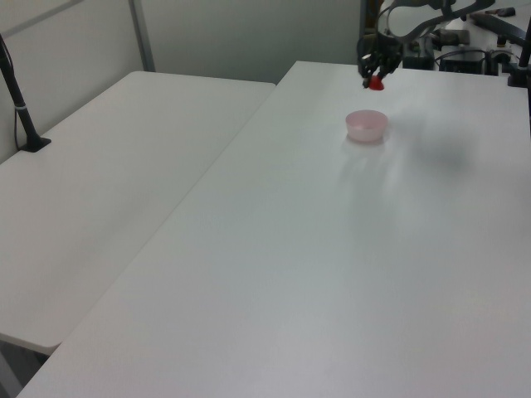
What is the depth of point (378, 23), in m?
1.302
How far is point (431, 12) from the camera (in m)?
1.092
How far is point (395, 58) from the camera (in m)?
1.410
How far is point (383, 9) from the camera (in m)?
1.273
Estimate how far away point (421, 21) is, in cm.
111.6
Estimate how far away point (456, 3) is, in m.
1.050
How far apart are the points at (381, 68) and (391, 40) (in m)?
0.131
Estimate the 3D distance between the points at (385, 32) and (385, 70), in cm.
13.8
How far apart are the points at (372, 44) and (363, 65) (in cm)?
6.0
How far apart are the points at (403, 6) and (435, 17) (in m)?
0.080
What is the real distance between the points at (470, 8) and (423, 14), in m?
0.100
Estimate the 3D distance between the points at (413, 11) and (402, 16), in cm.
2.6
